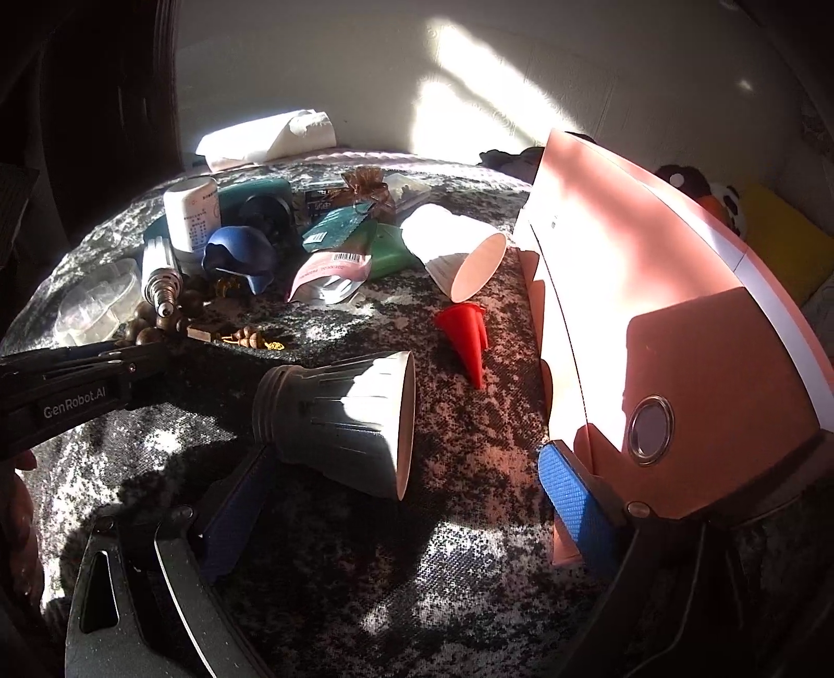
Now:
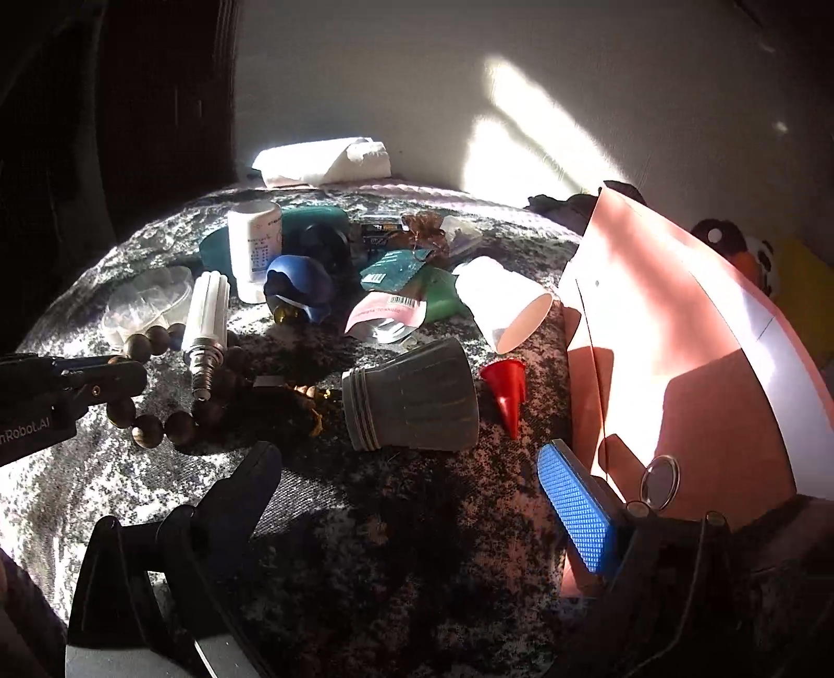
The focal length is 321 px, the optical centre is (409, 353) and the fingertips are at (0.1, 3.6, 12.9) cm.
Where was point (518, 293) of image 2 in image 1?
[469, 235]
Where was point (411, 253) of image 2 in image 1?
[352, 208]
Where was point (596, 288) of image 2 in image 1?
[552, 229]
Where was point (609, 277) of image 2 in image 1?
[565, 214]
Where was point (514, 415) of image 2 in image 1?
[477, 363]
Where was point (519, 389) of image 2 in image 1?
[480, 335]
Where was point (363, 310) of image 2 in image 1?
[306, 272]
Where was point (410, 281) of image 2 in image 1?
[352, 235]
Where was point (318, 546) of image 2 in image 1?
[278, 525]
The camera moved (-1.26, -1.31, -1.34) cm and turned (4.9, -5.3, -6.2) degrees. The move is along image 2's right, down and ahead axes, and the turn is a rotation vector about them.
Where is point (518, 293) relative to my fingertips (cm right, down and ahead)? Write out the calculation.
Match in image 1: (469, 235)
Lens distortion: too large to triangulate
Estimated depth ≈ 21.7 cm
Right of the camera ≈ 7.8 cm
Down from the camera ≈ -4.3 cm
Offset = (right, down, depth) − fingertips = (7.8, -4.3, 21.7) − (0.1, 3.6, 12.9) = (7.7, -7.9, 8.8) cm
Between the fingers? no
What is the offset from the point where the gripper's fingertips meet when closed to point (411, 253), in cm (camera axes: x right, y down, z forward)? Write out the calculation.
Match in image 1: (352, 208)
Lens distortion: too large to triangulate
Estimated depth ≈ 25.3 cm
Right of the camera ≈ 0.1 cm
Down from the camera ≈ -8.2 cm
Offset = (right, down, depth) − fingertips = (0.1, -8.2, 25.3) − (0.1, 3.6, 12.9) = (0.0, -11.8, 12.4) cm
Between the fingers? no
